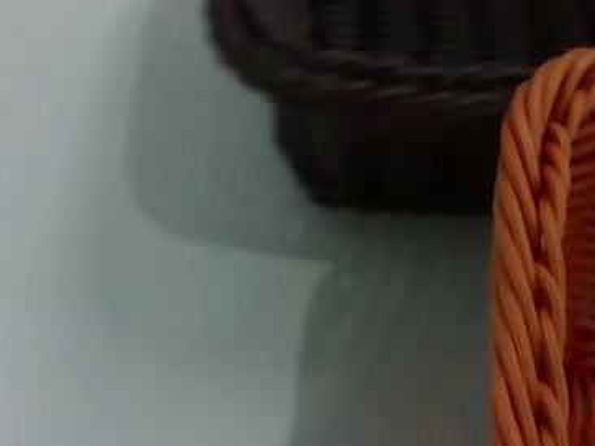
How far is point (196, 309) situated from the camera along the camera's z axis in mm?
387

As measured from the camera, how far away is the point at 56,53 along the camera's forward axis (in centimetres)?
47.1

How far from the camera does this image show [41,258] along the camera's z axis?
400 mm

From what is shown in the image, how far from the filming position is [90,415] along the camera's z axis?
353 millimetres

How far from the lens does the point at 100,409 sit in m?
0.35

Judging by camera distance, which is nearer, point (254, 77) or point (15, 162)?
point (254, 77)

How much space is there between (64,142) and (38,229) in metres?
0.05

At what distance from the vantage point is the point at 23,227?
1.343ft

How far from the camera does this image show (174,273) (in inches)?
15.65

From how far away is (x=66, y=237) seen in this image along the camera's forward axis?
407 mm

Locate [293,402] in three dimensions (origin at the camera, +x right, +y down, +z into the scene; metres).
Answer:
(-0.001, 0.066, 0.360)

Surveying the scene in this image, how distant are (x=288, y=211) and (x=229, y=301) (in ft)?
0.17

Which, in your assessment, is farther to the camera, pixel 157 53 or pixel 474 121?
pixel 157 53

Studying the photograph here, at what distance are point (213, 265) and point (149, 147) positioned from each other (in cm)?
7.0

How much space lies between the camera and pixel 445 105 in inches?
12.84

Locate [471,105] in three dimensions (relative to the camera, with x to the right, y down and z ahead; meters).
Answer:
(0.056, -0.037, 0.327)

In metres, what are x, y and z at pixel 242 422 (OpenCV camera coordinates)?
(-0.020, 0.072, 0.353)

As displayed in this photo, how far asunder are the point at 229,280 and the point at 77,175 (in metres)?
0.09

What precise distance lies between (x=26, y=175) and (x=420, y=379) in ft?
0.62

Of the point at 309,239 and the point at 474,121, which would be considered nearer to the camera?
the point at 474,121

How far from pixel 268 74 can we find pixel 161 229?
106mm
